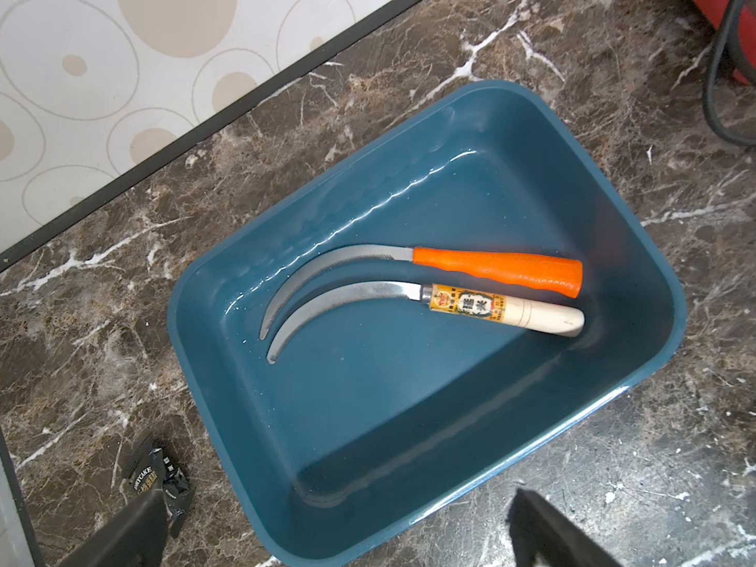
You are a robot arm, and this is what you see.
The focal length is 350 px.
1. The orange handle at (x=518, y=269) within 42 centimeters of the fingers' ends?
yep
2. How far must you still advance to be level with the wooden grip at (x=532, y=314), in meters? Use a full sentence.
Moving straight along its axis, the tool tip reaches the level of the wooden grip at (x=532, y=314) after 0.201 meters.
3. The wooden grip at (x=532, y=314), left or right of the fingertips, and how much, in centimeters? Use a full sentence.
The left/right displacement of the wooden grip at (x=532, y=314) relative to the tool tip is 16.4 centimeters right.
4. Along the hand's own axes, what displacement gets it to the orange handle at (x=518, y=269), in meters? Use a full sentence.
The fingertips will meet the orange handle at (x=518, y=269) after a gripper-frame move of 0.158 meters right, 0.021 meters down and 0.229 meters forward.
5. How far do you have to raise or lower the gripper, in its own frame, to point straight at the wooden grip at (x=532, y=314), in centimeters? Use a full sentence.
The TCP, moving up or down in the end effector's frame to center on the wooden grip at (x=532, y=314), needs to go 4.9 centimeters down.
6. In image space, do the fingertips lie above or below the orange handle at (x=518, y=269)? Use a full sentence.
In the image, the fingertips are below the orange handle at (x=518, y=269).
